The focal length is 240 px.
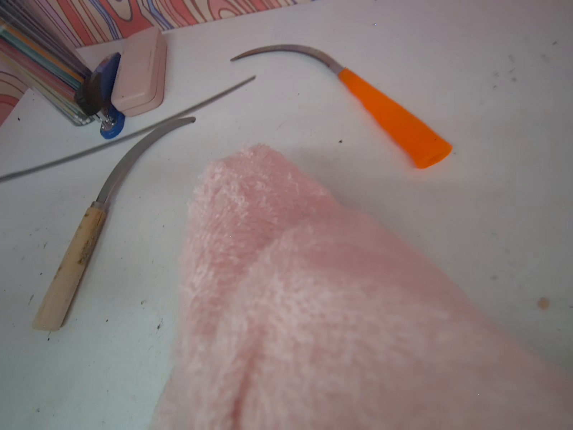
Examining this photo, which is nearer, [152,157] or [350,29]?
[152,157]

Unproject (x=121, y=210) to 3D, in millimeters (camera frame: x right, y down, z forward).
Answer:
(-204, -5, 271)

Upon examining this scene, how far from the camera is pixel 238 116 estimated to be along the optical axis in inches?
11.92

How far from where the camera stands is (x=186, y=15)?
1.440 ft

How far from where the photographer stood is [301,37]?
34.4cm

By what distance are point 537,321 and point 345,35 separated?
1.087ft

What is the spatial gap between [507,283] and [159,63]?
1.551 feet

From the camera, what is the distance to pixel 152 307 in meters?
0.218

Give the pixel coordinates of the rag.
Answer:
(292, 279)

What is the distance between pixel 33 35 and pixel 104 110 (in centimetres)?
10.7

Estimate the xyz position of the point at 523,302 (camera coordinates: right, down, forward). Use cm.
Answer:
(15.6, 5.5, 18.7)

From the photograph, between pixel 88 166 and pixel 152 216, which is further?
pixel 88 166

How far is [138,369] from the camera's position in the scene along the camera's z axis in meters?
0.198

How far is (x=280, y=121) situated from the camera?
288 millimetres

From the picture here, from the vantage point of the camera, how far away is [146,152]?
304 mm

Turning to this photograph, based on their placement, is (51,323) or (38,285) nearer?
(51,323)

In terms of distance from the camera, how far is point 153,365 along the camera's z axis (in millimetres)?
198

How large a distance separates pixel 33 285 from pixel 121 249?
4.90 inches
